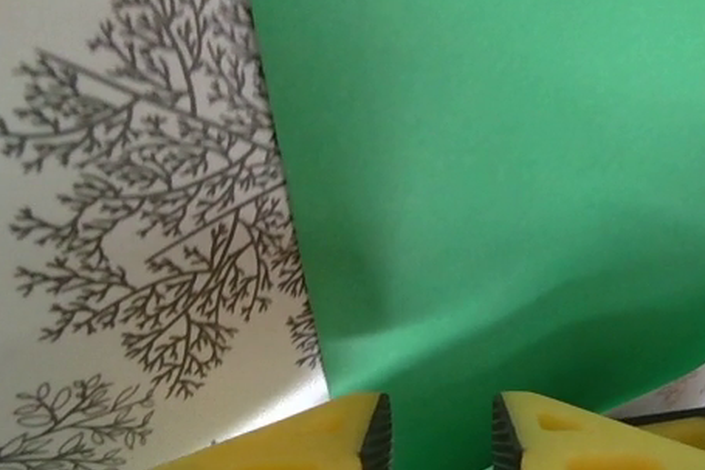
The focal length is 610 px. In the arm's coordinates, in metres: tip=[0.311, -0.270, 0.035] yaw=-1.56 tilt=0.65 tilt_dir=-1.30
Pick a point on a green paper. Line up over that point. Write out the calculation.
Green paper: pixel (504, 11)
Where the gripper would land: (380, 366)
Error right in the picture ≈ 0.026 m
Error up in the picture ≈ 0.061 m
Picture right, in the arm's axes = (cos(yaw), sin(yaw)) = (cos(-1.56), sin(-1.56)) = (0.011, -1.000)
Picture up, in the arm's axes = (-sin(yaw), cos(yaw)) = (1.000, 0.011)
Move = error right · picture right + error up · picture up = 0.026 · (0.011, -1.000) + 0.061 · (1.000, 0.011) = (0.061, -0.025) m
Target = tip + move = (0.311, -0.270) + (0.061, -0.025) = (0.372, -0.295) m
Length of the move = √(0.061² + (-0.025)²) = 0.066 m
Lined up already (within 0.02 m)? 0.066 ≥ 0.02, so no
